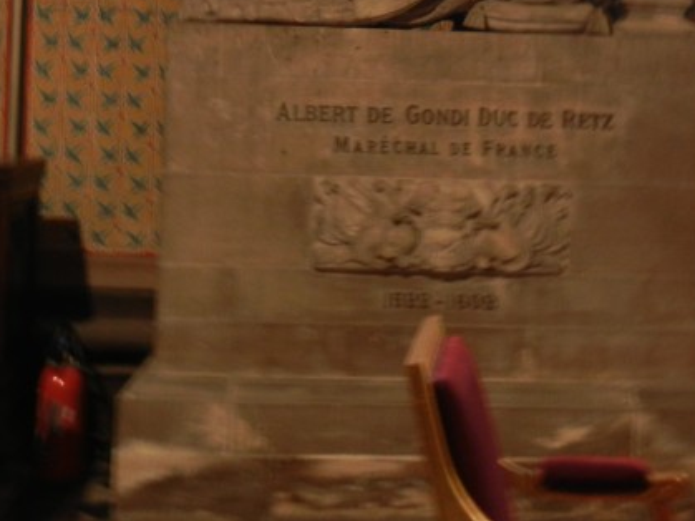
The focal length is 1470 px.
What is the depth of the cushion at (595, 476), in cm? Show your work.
Edge pixels: (538, 476), (652, 476)
Physical size ≈ 24.0 cm
Size in the image = 652 - 538 = 114 px
Depth = focal length × physical size / size in the image = 1470 × 24.0 / 114 = 309.5 cm
